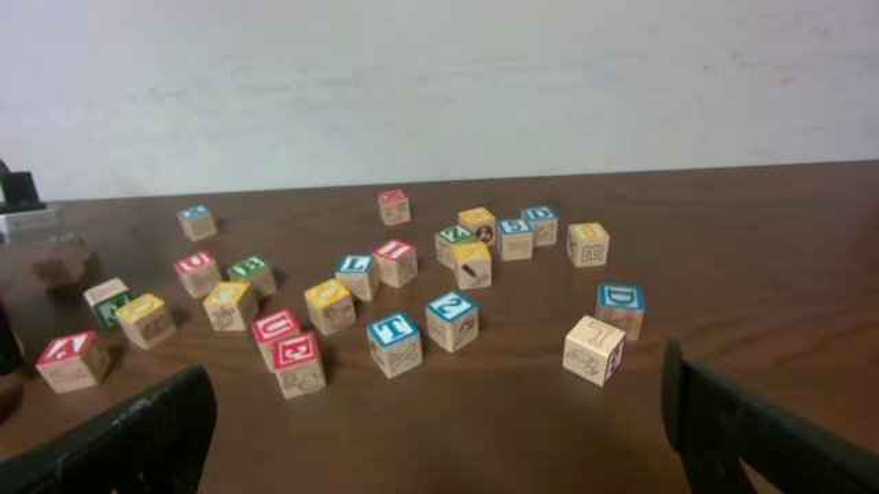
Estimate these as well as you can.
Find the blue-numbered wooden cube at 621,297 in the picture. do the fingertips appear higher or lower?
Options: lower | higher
lower

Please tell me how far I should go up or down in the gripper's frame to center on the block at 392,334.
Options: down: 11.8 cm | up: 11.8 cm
down: 11.8 cm

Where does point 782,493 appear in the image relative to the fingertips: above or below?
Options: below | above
below

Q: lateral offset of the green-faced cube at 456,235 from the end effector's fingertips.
right: 1.8 cm

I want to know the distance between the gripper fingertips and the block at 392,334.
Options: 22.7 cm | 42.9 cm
22.7 cm

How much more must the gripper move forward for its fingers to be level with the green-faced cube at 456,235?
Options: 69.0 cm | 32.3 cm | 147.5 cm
32.3 cm

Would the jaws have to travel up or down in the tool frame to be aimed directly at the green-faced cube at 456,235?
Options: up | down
down

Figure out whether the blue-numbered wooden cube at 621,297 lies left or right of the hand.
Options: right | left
right

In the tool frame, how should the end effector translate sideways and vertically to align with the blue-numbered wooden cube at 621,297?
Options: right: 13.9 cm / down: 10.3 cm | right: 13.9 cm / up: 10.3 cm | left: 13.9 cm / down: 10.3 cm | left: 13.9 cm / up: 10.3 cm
right: 13.9 cm / down: 10.3 cm

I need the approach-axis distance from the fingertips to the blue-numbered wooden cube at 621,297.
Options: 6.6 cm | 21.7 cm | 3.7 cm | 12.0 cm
21.7 cm

